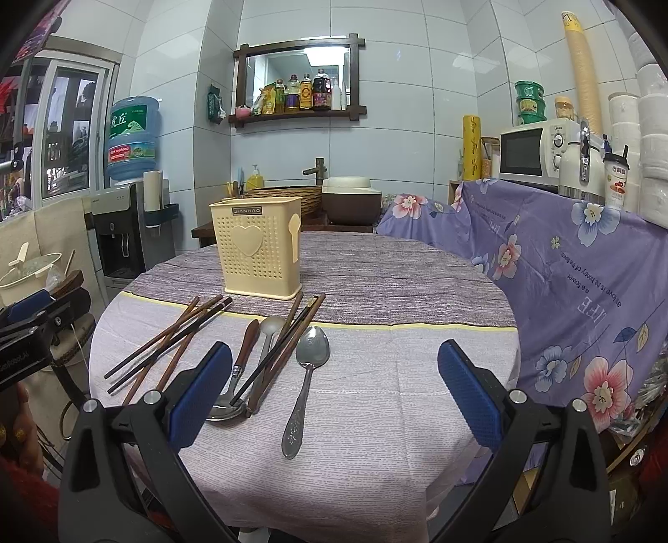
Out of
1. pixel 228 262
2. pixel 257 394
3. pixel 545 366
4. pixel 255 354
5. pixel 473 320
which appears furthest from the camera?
pixel 545 366

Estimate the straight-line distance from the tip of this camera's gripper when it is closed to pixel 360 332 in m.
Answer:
0.195

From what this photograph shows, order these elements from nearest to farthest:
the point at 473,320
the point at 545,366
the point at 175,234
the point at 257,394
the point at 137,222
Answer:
the point at 257,394, the point at 473,320, the point at 545,366, the point at 137,222, the point at 175,234

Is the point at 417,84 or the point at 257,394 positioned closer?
the point at 257,394

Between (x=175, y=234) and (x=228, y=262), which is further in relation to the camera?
(x=175, y=234)

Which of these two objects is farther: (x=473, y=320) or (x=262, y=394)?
(x=473, y=320)

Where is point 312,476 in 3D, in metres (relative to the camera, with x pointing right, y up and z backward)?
(-0.016, -0.146, -0.137)

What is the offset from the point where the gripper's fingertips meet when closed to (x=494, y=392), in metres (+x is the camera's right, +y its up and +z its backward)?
(0.052, -0.004, 0.064)

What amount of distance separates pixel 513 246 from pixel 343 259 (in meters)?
0.573

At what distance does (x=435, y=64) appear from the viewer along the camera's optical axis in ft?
3.516

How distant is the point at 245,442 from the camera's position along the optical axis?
0.530ft

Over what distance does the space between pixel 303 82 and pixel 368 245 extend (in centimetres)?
105.8

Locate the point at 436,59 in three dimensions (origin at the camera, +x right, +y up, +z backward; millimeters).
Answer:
(614, 1260, -1057)

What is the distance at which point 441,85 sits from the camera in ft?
3.678

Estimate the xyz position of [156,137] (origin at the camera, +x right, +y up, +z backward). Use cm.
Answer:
(-86.1, 64.0, -89.4)

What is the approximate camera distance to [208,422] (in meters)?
0.176

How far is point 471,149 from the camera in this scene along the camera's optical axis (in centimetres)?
105.9

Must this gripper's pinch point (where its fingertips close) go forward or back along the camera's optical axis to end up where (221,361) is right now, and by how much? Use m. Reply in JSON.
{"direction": "back", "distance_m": 0.034}

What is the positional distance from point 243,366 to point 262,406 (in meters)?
0.062

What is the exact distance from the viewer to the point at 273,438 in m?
0.170

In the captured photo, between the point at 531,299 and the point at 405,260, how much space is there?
0.411 m

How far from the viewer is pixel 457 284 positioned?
1.414 feet

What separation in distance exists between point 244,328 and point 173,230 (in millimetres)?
1056

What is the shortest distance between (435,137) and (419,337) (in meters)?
1.353

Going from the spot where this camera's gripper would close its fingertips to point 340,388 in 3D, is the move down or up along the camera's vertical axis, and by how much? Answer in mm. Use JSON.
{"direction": "down", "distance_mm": 77}

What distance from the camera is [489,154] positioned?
3.392 feet

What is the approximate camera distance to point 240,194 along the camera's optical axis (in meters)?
1.341
